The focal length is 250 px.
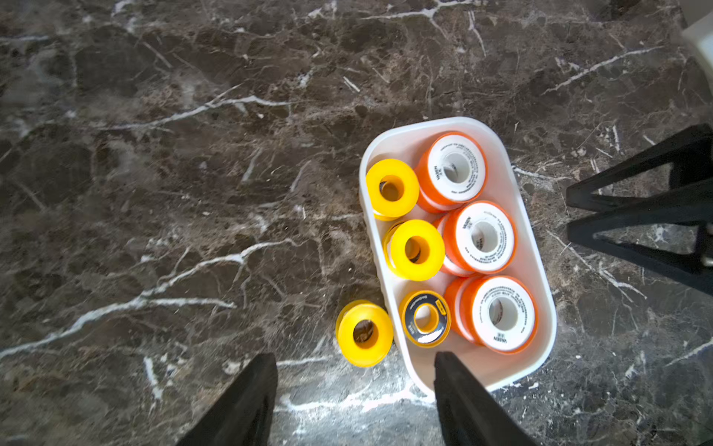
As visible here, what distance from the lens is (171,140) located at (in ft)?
0.896

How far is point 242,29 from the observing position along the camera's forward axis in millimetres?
304

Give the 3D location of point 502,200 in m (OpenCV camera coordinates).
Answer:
(0.170, -0.023, 0.285)

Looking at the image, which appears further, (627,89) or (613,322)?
(627,89)

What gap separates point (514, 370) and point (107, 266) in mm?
408

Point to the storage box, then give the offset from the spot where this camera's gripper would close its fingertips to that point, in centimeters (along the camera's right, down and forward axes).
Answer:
(530,251), offset (18.4, -2.2, 16.5)

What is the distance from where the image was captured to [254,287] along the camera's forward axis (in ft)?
0.875

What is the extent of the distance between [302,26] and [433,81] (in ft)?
0.603

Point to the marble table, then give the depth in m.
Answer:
(192, 154), 0.275 m

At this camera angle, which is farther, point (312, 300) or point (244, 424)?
point (312, 300)

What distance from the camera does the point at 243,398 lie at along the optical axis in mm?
71

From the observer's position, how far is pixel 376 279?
0.290m

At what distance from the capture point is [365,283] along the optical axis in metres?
0.287

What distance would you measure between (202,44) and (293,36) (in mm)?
106

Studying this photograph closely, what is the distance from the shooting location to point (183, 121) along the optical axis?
0.912 ft

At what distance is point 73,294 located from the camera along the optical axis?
0.785ft

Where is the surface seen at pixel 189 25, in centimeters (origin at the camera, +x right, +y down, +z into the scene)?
(-19.4, -21.7, 29.4)

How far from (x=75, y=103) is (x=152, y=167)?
3.93 inches

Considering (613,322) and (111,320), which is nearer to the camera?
(111,320)
